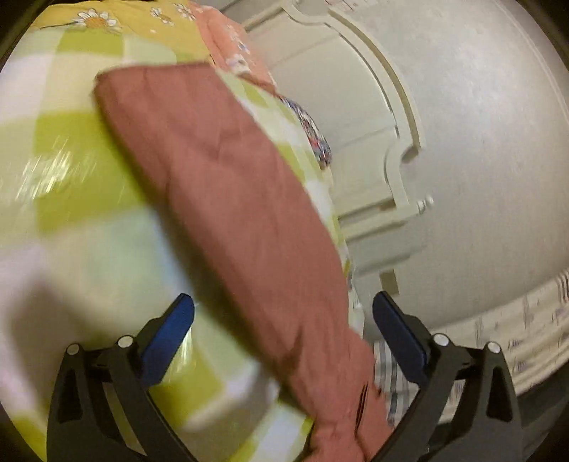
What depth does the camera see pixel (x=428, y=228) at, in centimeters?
Roughly 100.6 cm

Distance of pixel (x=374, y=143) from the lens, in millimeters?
Roughly 968 mm

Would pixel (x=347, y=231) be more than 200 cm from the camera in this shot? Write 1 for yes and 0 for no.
0

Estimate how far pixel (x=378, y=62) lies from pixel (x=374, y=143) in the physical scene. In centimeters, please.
Roughly 49.1 cm

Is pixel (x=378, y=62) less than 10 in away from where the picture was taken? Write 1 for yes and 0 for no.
0

